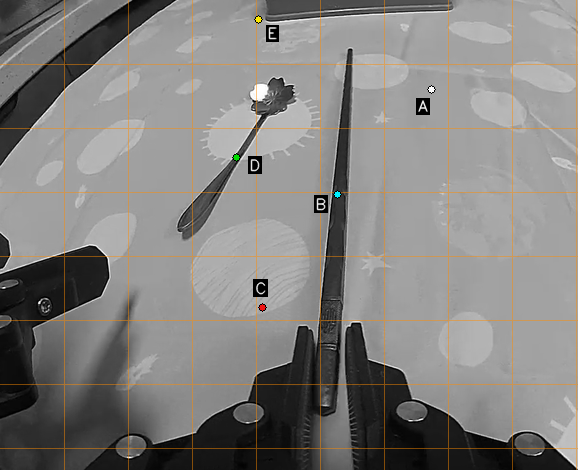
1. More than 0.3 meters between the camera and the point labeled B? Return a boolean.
False
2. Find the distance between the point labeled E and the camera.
Around 0.338 meters
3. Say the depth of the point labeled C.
Around 0.140 meters
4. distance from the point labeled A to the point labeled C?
Around 0.166 meters
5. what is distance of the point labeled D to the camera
Around 0.199 meters
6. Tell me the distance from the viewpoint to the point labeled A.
Around 0.210 meters
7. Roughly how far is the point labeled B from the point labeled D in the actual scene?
Around 0.064 meters
